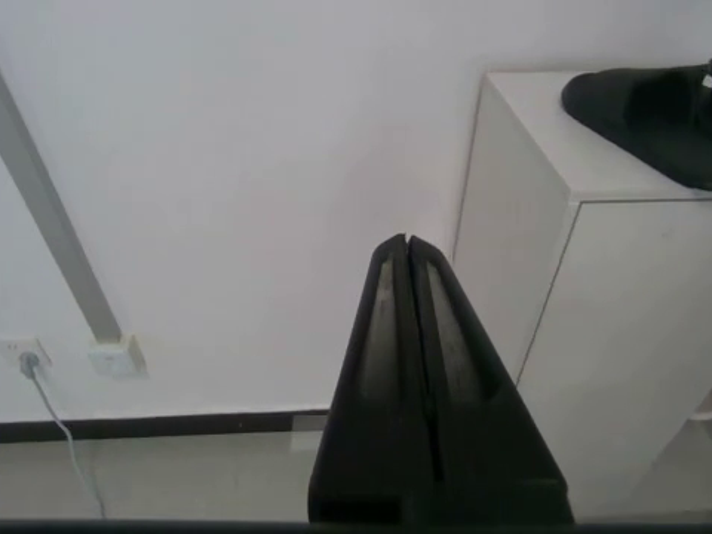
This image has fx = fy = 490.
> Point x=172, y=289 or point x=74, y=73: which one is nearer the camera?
point x=74, y=73
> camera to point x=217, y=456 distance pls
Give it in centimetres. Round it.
109
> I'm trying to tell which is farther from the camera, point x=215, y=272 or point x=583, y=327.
point x=215, y=272
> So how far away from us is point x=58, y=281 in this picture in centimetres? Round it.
83
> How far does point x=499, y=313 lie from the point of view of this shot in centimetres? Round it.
60
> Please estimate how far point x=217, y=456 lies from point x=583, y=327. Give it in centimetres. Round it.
89
